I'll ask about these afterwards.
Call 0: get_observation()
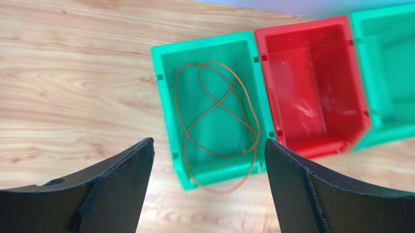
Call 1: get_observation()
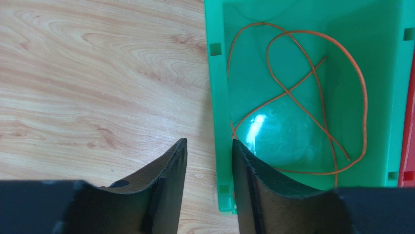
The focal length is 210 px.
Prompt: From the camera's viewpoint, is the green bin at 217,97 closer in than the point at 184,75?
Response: yes

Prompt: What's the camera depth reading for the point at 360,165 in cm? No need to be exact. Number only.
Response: 16

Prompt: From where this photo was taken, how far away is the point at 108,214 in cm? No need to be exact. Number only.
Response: 4

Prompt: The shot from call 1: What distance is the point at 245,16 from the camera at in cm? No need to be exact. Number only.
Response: 19

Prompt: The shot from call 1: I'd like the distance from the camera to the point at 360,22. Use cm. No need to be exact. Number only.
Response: 15

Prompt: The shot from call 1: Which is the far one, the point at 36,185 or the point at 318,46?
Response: point at 318,46

